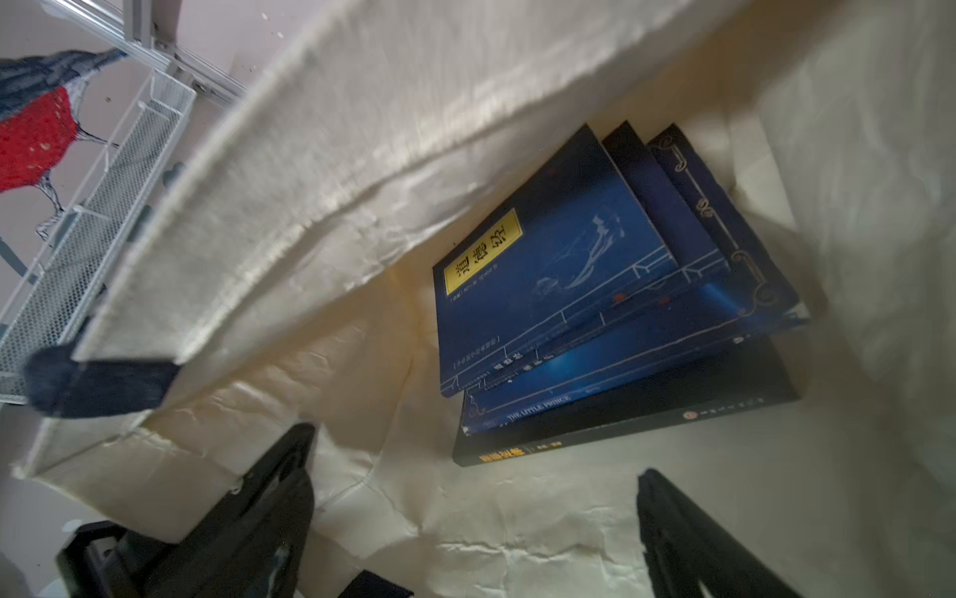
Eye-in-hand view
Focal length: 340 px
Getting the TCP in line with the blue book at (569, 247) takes six centimetres to the right and one centimetre up.
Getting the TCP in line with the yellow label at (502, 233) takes two centimetres to the right and zero centimetres up.
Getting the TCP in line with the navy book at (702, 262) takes twelve centimetres to the right and two centimetres up.
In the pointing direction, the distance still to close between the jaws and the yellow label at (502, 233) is twenty-two centimetres.
